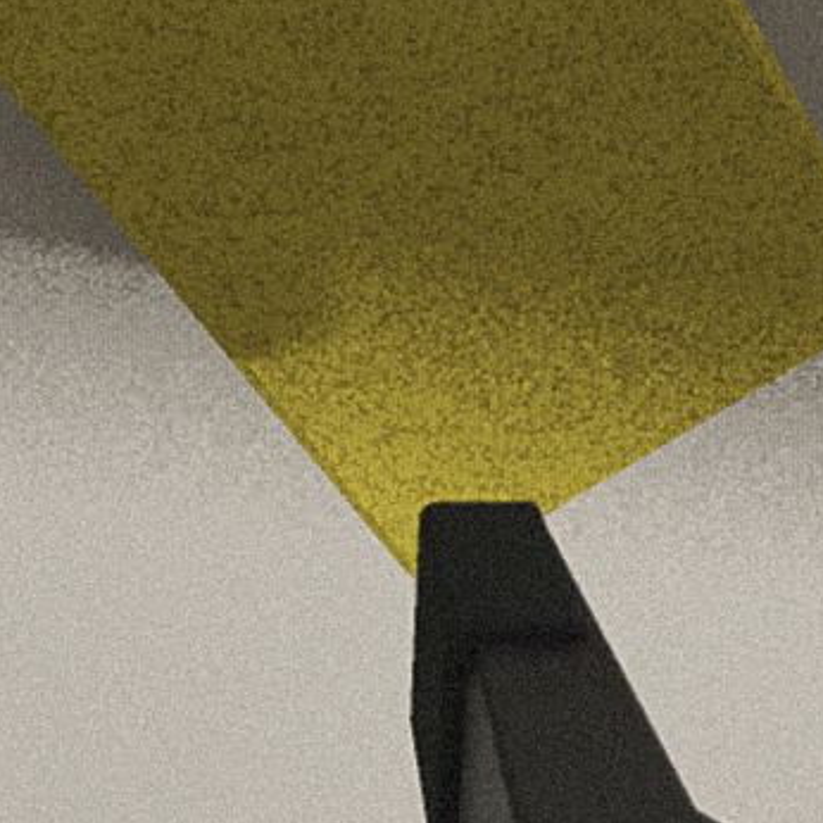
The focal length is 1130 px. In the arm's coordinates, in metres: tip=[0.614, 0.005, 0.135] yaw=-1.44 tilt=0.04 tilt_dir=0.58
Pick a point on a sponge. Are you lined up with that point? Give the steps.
Sponge: pixel (400, 101)
Spot straight below the gripper: (142, 275)
Offset right in the picture ≈ 0.034 m
Offset up in the picture ≈ 0.030 m
Picture right, in the arm's axes = (cos(yaw), sin(yaw)) = (cos(-1.44), sin(-1.44)) = (0.130, -0.991)
Picture up, in the arm's axes = (-sin(yaw), cos(yaw)) = (0.991, 0.130)
Move = offset right · picture right + offset up · picture up = 0.034 · (0.130, -0.991) + 0.030 · (0.991, 0.130) = (0.034, -0.030) m
New position = tip + move = (0.614, 0.005) + (0.034, -0.030) = (0.648, -0.025) m
Distance to move = √(0.034² + (-0.030)²) = 0.045 m
Lined up (within 0.02 m)? 0.045 ≥ 0.02, so no
